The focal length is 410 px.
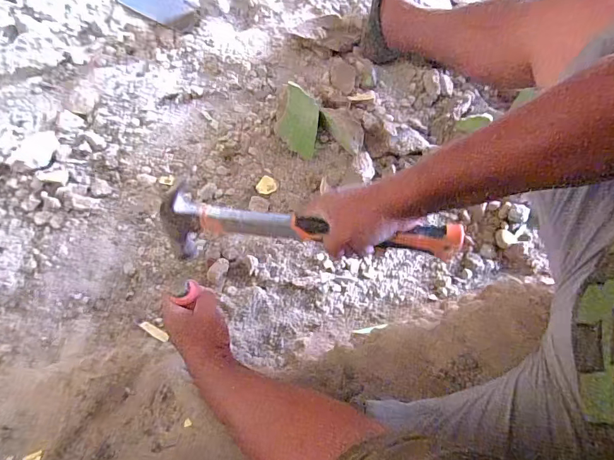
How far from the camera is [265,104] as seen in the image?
0.815m

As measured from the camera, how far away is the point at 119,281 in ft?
2.306

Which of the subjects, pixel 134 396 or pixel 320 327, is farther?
pixel 320 327

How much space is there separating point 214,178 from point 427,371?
0.494 meters

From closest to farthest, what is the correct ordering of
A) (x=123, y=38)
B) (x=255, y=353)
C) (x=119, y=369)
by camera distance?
(x=119, y=369) < (x=255, y=353) < (x=123, y=38)

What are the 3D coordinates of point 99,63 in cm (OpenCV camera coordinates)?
(-44.6, -35.8, 88.0)

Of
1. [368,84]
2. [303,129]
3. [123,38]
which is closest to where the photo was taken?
[303,129]

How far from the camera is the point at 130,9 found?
923mm

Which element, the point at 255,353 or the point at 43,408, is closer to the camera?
the point at 43,408

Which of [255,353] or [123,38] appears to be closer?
[255,353]

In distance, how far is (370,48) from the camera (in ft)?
2.760

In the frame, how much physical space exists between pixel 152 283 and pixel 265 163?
0.294 meters

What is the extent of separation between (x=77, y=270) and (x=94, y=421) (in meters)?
0.284

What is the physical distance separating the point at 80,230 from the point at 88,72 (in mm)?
372

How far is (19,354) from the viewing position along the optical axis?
2.111 feet

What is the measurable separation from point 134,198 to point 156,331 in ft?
0.857

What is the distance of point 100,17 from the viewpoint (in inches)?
36.39

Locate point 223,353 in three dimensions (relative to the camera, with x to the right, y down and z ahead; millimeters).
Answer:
(-95, 141, 469)

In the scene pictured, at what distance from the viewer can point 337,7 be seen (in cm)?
91.0

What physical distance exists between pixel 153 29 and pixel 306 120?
44.8cm

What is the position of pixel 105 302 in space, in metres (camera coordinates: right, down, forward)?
(-0.339, 0.123, 0.689)

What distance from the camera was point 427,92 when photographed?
0.803 meters

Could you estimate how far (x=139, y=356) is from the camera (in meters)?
0.595
